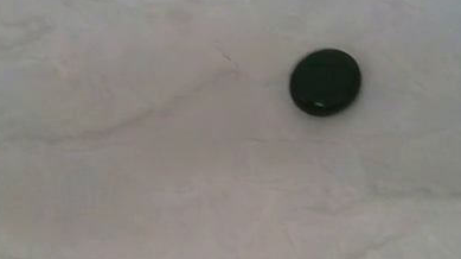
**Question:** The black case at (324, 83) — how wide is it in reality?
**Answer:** ~1.9 in

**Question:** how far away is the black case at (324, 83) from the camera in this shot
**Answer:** ~12.5 in

